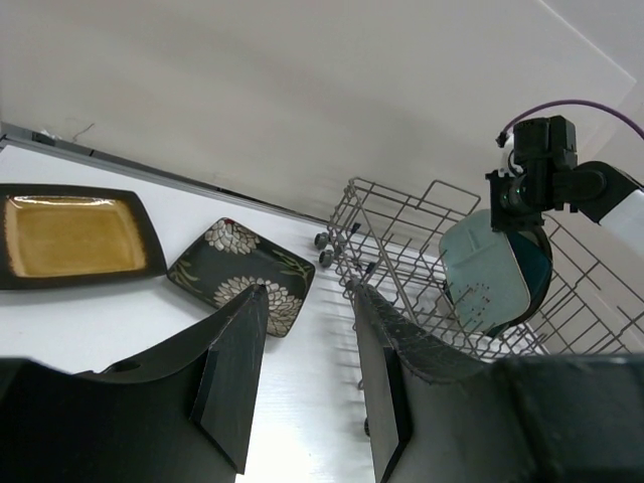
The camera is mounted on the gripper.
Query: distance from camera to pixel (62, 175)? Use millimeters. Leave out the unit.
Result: 616
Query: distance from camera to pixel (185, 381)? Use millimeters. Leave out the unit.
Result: 64
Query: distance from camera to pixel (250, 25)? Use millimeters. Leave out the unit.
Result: 619
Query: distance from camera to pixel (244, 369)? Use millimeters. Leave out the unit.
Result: 106
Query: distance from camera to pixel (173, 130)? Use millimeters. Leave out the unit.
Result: 700
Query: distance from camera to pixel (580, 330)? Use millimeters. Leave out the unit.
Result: 887
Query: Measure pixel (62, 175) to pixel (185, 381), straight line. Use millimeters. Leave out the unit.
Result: 690
